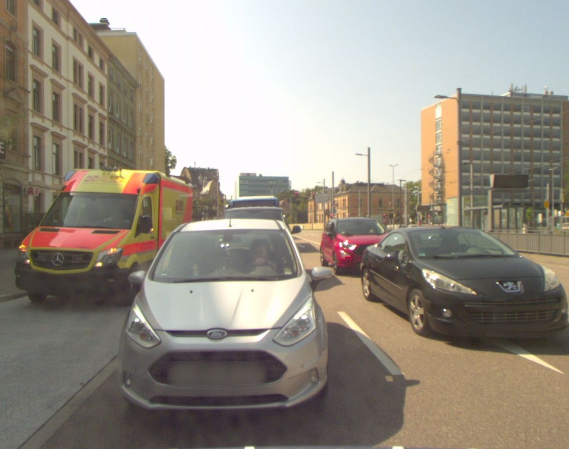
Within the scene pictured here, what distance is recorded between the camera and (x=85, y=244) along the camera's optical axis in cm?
733

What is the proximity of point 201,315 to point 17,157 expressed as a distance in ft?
80.9

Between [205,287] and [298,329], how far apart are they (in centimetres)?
201

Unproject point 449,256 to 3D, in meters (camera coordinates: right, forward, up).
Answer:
(2.56, 7.20, -0.51)

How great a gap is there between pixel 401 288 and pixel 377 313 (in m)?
1.92

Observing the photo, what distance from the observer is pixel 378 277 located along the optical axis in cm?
702

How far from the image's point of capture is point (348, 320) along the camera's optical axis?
24.3ft

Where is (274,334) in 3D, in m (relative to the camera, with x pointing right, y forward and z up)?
(-0.09, 3.32, -0.84)

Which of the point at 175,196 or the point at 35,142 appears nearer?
the point at 175,196

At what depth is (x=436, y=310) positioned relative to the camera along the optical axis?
5.28 m

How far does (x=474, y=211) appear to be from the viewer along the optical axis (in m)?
49.3

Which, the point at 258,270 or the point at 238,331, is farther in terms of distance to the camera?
the point at 258,270

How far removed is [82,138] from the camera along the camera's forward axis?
32.1 metres

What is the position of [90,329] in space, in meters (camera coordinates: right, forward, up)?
(-3.07, 6.61, -1.64)

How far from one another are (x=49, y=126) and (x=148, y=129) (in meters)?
26.5

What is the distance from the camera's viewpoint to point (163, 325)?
3327mm

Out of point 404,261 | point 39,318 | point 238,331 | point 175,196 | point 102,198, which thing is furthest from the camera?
point 175,196

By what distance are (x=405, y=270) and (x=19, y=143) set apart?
21606 mm

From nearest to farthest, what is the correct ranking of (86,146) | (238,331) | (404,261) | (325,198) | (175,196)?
(238,331), (404,261), (175,196), (86,146), (325,198)

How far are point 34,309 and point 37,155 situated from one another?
2254cm

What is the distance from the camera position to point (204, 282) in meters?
5.23

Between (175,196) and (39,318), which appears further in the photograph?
(175,196)

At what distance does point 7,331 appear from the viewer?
6125mm
